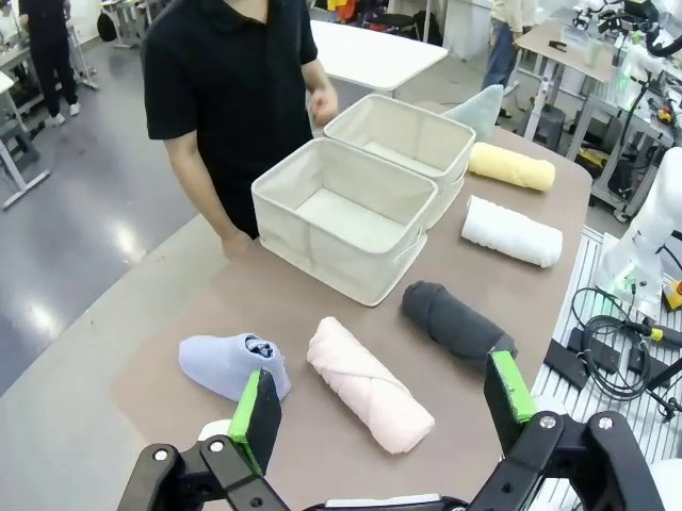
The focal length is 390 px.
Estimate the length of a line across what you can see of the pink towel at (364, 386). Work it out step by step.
Real size ≈ 7.4 cm
Opposite edges: (346, 402), (385, 368)
Size in pixels = sqrt((385 - 346)^2 + (402 - 368)^2) = 52 px
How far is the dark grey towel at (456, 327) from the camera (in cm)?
62.9
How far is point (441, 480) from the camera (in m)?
0.48
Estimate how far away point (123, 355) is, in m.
1.49
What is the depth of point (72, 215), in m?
2.06
